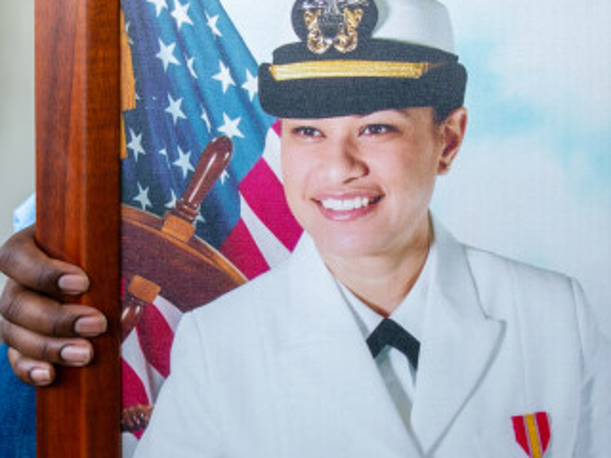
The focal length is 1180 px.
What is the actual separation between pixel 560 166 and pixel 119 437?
1.12 feet

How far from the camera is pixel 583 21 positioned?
76 cm

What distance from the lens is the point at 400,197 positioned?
31.0 inches

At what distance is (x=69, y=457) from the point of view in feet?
2.56

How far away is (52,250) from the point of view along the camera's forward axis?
79 cm

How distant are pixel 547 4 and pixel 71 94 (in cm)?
31

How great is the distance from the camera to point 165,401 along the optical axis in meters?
0.79

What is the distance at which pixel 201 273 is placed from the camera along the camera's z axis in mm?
789

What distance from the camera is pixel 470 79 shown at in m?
0.77

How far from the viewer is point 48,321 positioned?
30.7 inches

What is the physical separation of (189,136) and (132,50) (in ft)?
0.21

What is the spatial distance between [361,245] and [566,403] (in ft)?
0.57

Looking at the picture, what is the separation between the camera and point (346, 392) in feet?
2.55

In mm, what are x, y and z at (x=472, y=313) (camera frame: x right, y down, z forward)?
(111, 57, 778)

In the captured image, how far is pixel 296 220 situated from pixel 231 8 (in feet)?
0.47

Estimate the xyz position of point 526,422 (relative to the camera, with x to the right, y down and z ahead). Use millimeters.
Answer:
(146, 129, 767)

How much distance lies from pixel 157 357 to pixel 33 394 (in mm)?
137

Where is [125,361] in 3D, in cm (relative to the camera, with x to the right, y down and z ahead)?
(-12, 9, 79)
